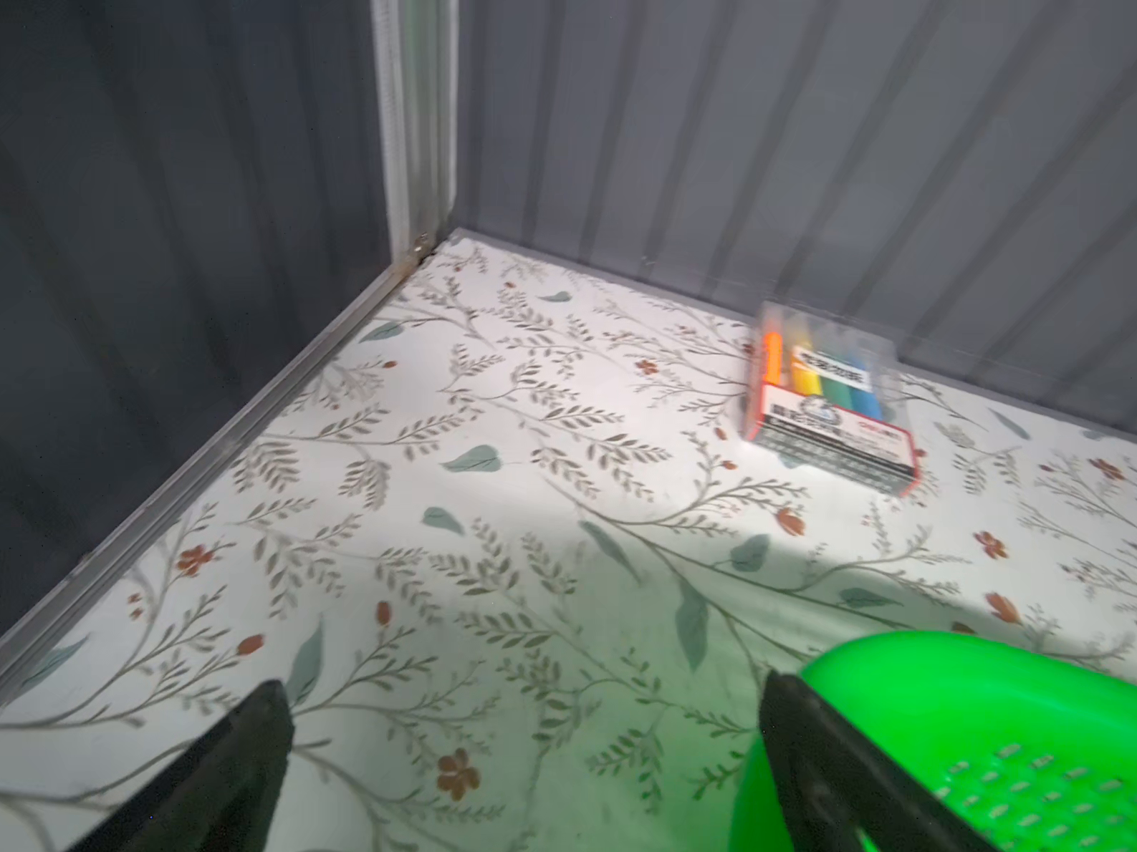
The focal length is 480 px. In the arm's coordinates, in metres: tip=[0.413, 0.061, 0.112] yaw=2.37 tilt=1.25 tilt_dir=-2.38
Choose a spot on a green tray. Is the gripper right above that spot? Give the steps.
Green tray: pixel (955, 670)
Where the gripper would land: (487, 808)
Gap right in the image ≈ 0.104 m
Gap up in the image ≈ 0.012 m
Image right, in the arm's axes = (cos(yaw), sin(yaw)) = (cos(2.37), sin(2.37)) = (-0.717, 0.697)
Image up, in the arm's axes = (-sin(yaw), cos(yaw)) = (-0.697, -0.717)
Move = gap right * image right + gap up * image up = 0.104 * (-0.717, 0.697) + 0.012 * (-0.697, -0.717) = (-0.083, 0.064) m
New position = tip + move = (0.413, 0.061) + (-0.083, 0.064) = (0.330, 0.125) m
Length of the move = sqrt((-0.083)^2 + 0.064^2) = 0.105 m
Lined up (within 0.02 m)? 0.105 >= 0.02, so no
